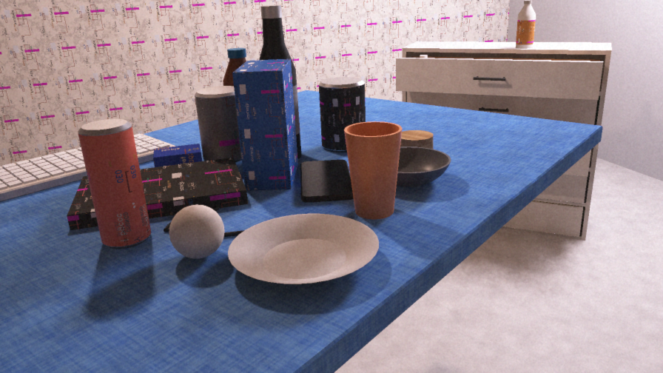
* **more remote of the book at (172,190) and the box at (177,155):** box
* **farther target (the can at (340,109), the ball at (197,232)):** can
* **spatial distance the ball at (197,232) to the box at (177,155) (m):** 0.31
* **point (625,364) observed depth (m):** 1.62
